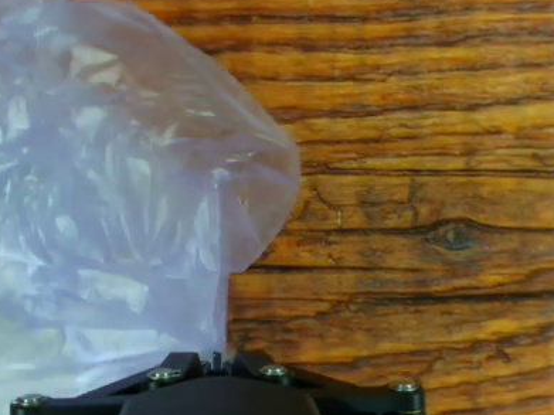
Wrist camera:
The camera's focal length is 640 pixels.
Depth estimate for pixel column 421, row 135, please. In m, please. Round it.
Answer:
0.48 m from the camera.
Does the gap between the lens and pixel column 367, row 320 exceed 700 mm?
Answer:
nope
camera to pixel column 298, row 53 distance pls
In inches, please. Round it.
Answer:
It's about 18 in away.
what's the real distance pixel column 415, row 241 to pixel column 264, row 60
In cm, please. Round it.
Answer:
I get 17 cm.
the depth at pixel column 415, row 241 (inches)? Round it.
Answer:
19 in or so.
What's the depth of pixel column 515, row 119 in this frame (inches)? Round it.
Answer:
Looks like 19 in.
